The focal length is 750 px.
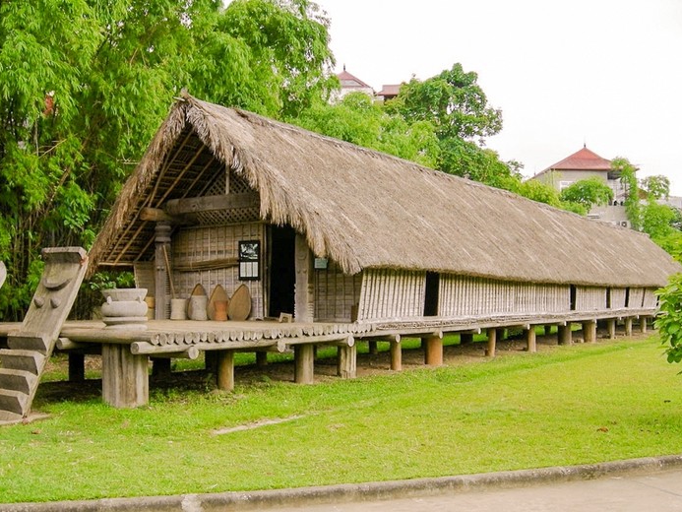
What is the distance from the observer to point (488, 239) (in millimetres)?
16587

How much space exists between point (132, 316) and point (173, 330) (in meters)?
0.59

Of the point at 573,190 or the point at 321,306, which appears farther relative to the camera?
the point at 573,190

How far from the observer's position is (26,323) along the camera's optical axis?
934cm

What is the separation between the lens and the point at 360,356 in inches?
637

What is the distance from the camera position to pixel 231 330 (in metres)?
9.80

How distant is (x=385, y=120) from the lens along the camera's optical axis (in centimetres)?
2722

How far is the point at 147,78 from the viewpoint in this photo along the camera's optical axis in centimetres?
1358

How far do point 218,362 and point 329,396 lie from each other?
1600 mm

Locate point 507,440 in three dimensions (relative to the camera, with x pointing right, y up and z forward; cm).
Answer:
(158, -176, 718)

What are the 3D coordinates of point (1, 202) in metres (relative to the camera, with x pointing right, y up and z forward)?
(-6.21, 0.98, 13.80)

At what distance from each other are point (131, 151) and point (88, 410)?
24.4 feet

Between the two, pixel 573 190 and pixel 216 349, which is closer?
pixel 216 349

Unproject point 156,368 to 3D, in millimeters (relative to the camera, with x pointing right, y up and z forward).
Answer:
(-2993, -1833, 12264)

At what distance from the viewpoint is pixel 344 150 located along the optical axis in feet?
50.6

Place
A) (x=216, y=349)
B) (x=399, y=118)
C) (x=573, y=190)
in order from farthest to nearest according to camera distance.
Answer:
(x=573, y=190), (x=399, y=118), (x=216, y=349)

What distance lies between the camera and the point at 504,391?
1080 cm

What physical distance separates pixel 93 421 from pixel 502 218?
13.2m

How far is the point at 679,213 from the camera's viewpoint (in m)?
52.7

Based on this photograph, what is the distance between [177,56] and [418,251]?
6457mm

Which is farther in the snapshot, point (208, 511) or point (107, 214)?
point (107, 214)

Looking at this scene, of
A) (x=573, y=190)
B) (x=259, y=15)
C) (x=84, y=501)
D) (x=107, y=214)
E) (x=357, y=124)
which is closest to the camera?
(x=84, y=501)

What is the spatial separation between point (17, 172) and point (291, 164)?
15.4 ft
